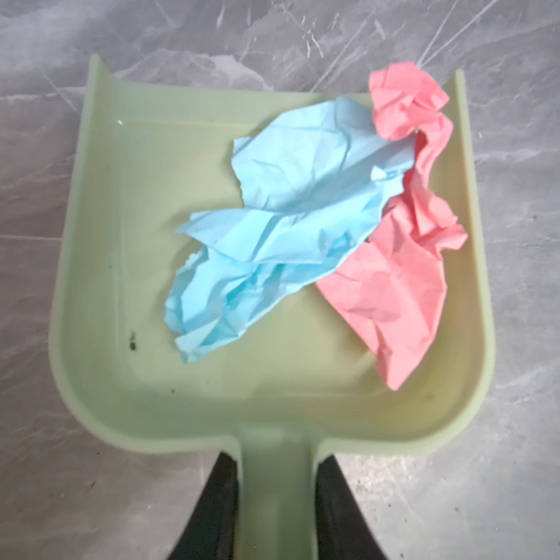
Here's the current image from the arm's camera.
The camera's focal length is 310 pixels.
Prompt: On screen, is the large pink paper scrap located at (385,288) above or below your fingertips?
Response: Above

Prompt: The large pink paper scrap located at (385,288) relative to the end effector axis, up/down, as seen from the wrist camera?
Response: 3.7 cm up

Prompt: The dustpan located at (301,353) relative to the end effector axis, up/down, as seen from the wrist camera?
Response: 1.7 cm up

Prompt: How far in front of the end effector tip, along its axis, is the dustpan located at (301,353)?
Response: Approximately 2.3 cm

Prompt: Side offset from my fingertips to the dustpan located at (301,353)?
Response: 1.0 cm right

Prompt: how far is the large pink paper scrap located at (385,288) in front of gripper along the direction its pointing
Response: Approximately 2.8 cm

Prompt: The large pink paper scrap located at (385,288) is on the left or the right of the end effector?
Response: Right

